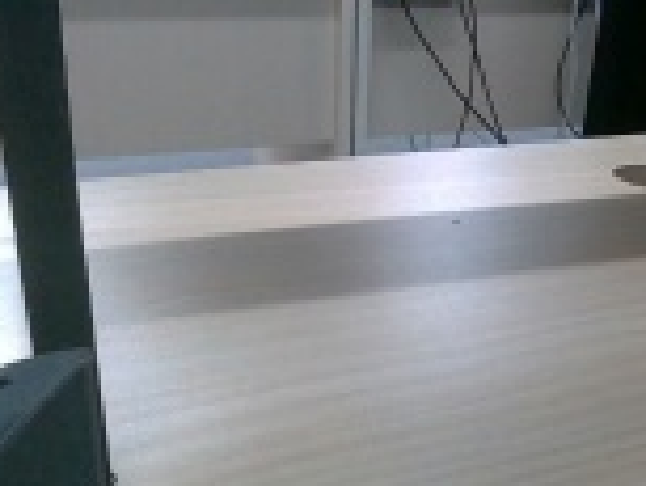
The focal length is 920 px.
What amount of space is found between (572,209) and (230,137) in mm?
1081

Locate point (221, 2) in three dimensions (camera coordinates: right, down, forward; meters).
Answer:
(-0.143, -0.347, 1.391)

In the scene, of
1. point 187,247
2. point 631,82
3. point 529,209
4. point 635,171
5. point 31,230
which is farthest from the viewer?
point 631,82

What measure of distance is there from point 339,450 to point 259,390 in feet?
0.124

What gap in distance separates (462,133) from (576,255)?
1.247 m

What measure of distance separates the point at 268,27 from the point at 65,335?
127.2 cm

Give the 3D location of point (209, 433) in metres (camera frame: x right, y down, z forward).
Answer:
(-0.030, 0.050, 0.242)

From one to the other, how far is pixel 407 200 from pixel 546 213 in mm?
66

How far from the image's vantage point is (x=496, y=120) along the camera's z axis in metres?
1.607

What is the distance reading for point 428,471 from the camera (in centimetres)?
22.5

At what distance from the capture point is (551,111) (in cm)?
164.1

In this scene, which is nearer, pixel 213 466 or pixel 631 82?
pixel 213 466

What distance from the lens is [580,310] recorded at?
0.320 meters

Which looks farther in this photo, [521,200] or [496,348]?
[521,200]

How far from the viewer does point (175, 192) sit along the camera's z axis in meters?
0.441

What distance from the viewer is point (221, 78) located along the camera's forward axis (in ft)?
4.702

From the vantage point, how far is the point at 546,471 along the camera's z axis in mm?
225

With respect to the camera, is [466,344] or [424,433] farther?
[466,344]

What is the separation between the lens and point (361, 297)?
1.078 feet

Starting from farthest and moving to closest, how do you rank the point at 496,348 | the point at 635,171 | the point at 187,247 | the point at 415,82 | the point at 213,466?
the point at 415,82, the point at 635,171, the point at 187,247, the point at 496,348, the point at 213,466

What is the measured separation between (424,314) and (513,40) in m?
1.337

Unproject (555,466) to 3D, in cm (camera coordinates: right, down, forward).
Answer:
(6.0, 5.7, 22.7)

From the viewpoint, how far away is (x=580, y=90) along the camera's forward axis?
164.1 cm
